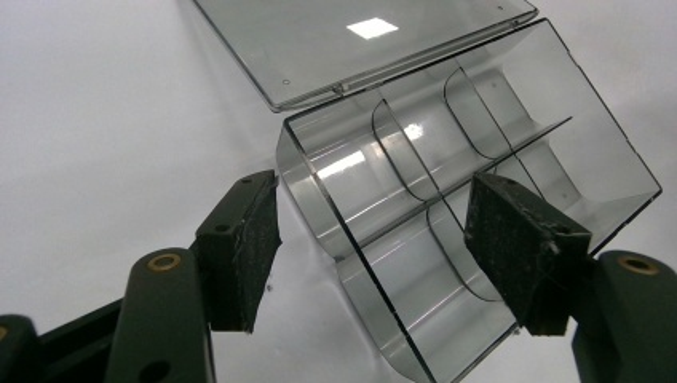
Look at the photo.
1. Estimate depth: the surface at (155, 278).
6 cm
2. Estimate the true distance between the surface at (51, 53) and the surface at (463, 251).
23 cm
3. Find the depth of the surface at (192, 141).
17 cm
4. Between the surface at (192, 141) and the surface at (390, 58), how far is it?
13 cm
